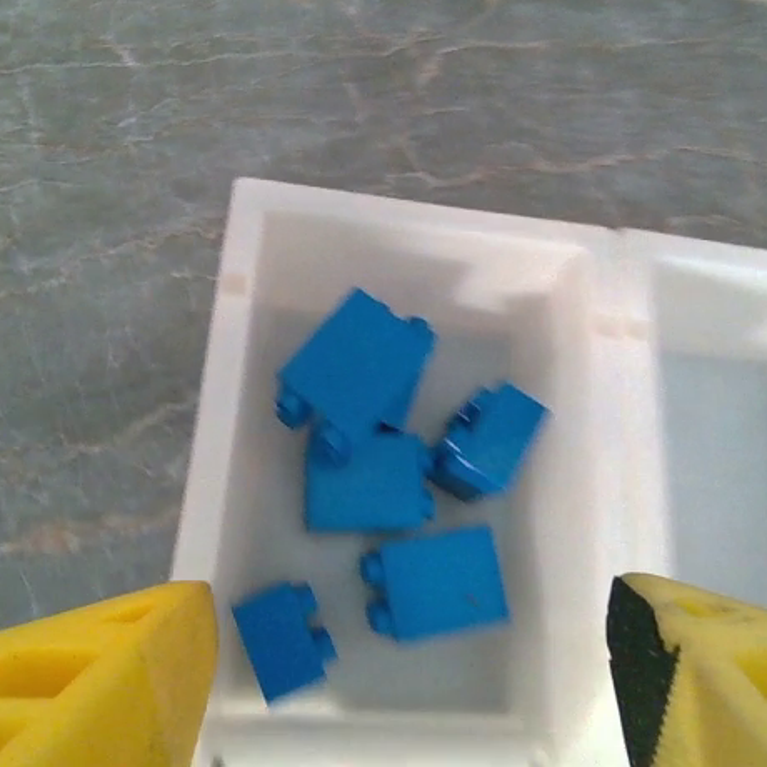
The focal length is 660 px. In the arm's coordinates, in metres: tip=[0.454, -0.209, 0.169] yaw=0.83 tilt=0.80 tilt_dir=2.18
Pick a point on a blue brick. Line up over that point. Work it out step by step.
Blue brick: at (437, 584)
Spot straight below the gripper: (320, 600)
Offset right in the picture ≈ 0.035 m
Offset up in the picture ≈ 0.005 m
Picture right, in the arm's axes = (cos(yaw), sin(yaw)) = (cos(0.83), sin(0.83)) = (0.675, 0.738)
Picture up, in the arm's axes = (-sin(yaw), cos(yaw)) = (-0.738, 0.675)
Move = offset right × picture right + offset up × picture up = 0.035 × (0.675, 0.738) + 0.005 × (-0.738, 0.675) = (0.020, 0.029) m
New position = tip + move = (0.454, -0.209) + (0.020, 0.029) = (0.474, -0.180) m
Distance to move = √(0.020² + 0.029²) = 0.035 m
Already lined up (within 0.02 m)? 0.035 ≥ 0.02, so no
